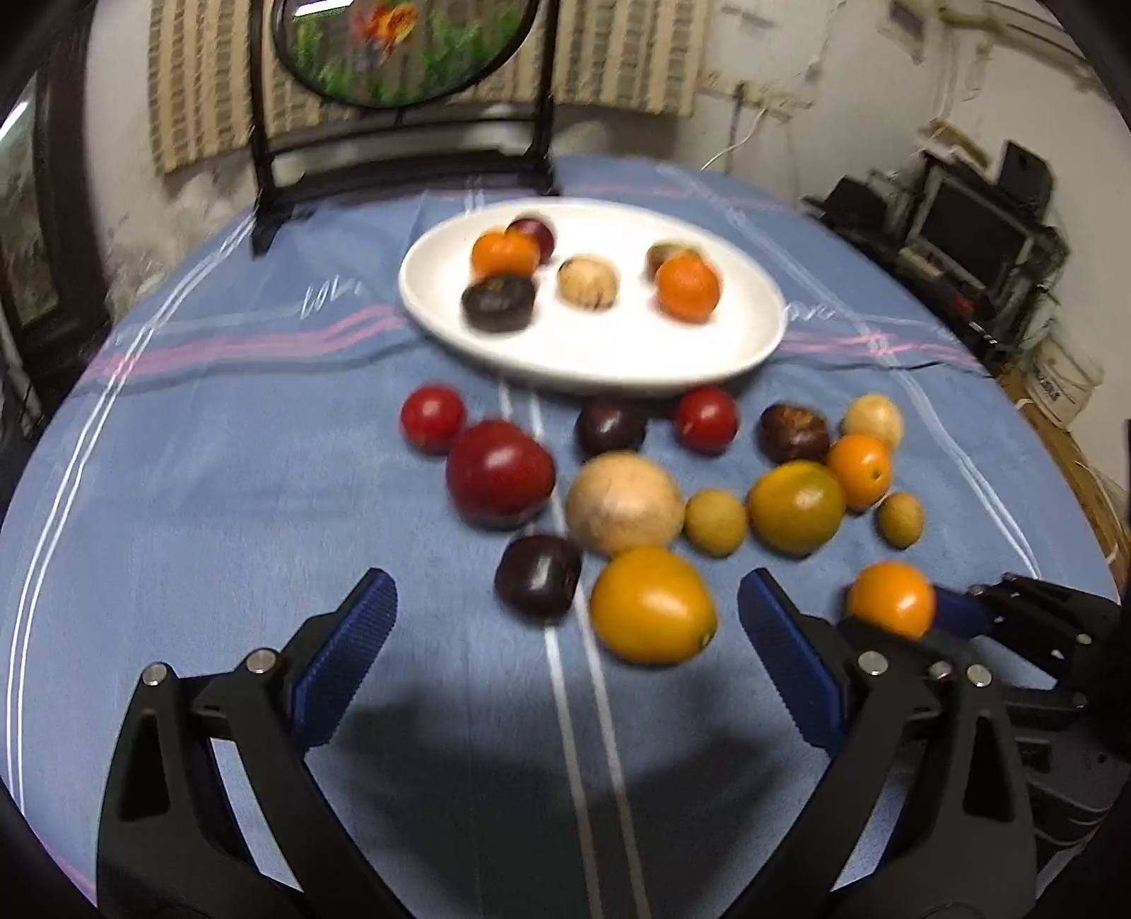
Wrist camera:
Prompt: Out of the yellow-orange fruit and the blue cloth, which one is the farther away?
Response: The blue cloth.

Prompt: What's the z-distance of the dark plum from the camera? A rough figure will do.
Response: 13 centimetres.

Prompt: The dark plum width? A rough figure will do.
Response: 3 centimetres.

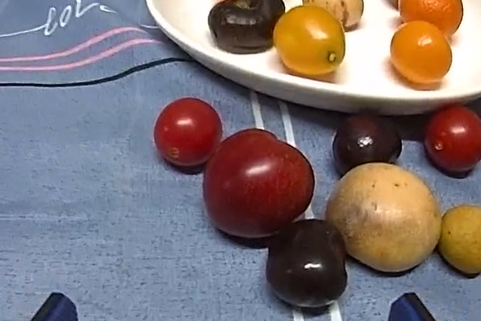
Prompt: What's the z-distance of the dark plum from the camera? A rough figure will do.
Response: 14 centimetres.

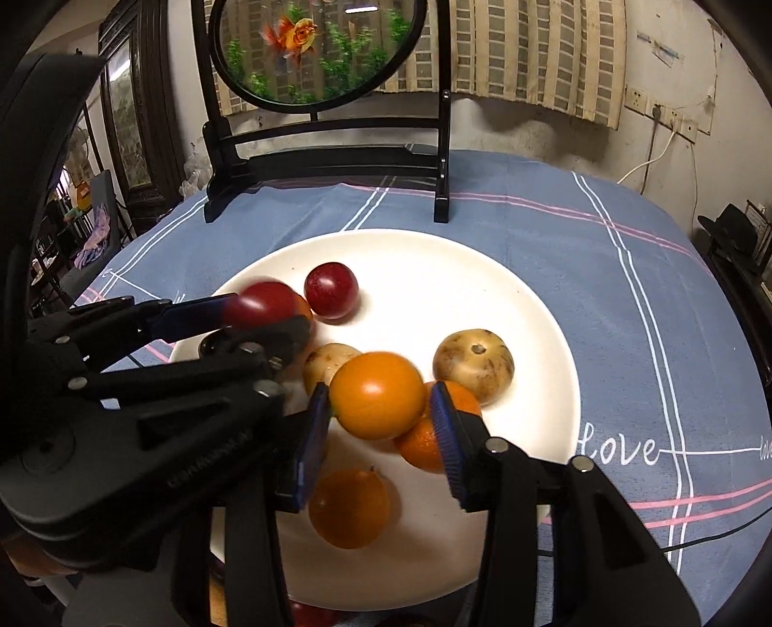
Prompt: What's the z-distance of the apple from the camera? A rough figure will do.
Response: 15 centimetres.

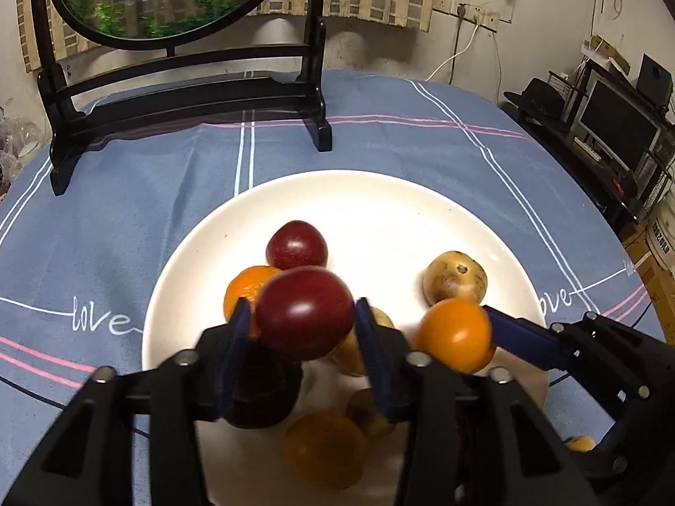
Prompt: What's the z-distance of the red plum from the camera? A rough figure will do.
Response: 17 centimetres.

